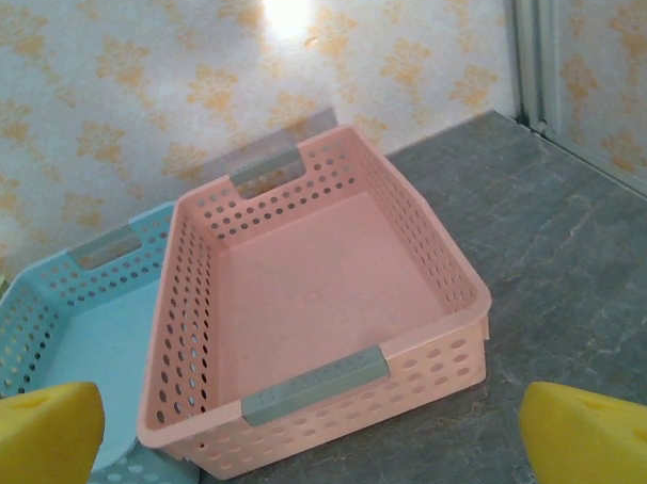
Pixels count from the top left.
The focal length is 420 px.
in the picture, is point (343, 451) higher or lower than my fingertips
lower
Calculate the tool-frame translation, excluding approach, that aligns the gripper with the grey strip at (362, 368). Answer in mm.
right: 26 / down: 77
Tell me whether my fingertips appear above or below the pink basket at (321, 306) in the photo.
below
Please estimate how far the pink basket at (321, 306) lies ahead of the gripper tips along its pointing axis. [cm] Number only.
23.9
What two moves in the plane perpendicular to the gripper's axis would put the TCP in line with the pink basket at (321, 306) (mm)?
right: 9 / down: 137
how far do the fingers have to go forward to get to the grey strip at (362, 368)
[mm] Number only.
94
